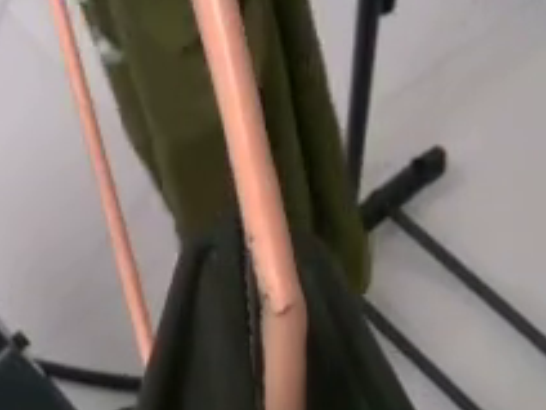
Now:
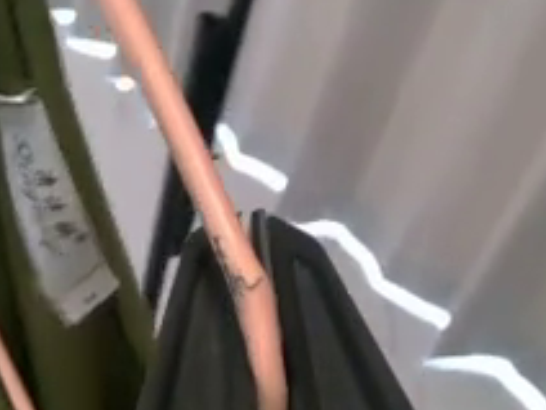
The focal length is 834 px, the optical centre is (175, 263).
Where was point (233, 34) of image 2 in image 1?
out of view
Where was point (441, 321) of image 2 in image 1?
out of view
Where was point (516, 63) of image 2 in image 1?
out of view
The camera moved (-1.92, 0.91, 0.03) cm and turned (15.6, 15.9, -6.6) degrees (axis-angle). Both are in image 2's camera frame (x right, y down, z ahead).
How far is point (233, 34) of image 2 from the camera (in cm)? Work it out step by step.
Match in image 1: out of view, so can't triangulate
Depth ≈ 72.5 cm
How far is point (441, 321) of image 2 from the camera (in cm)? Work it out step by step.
Match in image 1: out of view, so can't triangulate
Depth ≈ 153.2 cm
